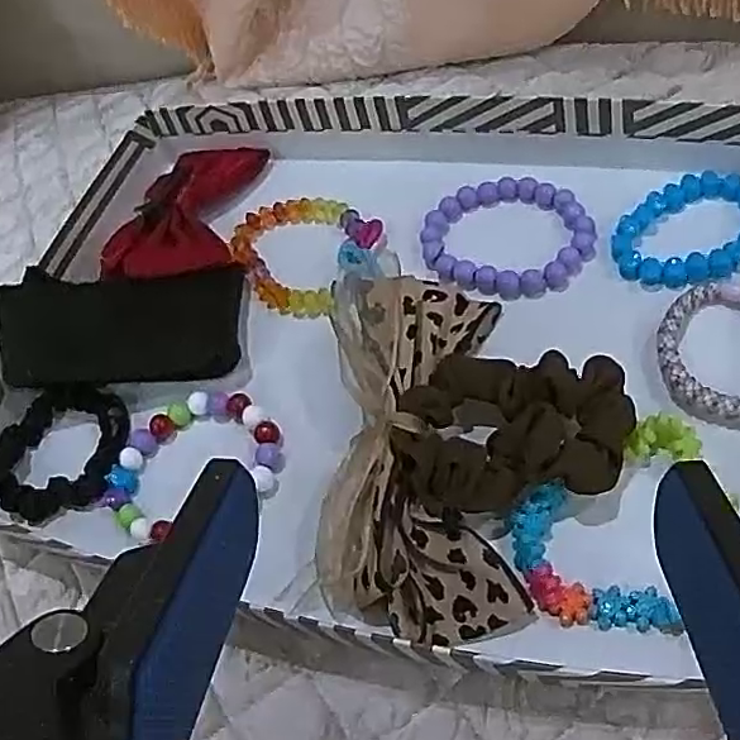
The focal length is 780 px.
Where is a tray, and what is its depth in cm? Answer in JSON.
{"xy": [385, 153], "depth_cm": 37.1}
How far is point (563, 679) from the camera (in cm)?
19.0
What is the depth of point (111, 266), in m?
0.323
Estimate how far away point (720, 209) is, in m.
0.317
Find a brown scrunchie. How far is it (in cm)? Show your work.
Location: (561, 428)
Edge pixels: (390, 438), (633, 425)
Size in pixels = sqrt((633 - 390)^2 + (438 - 425)^2) = 243 px
True size: about 7.7 cm
Depth = focal length * true size / size in pixels = 780 * 7.7 / 243 = 24.7 cm
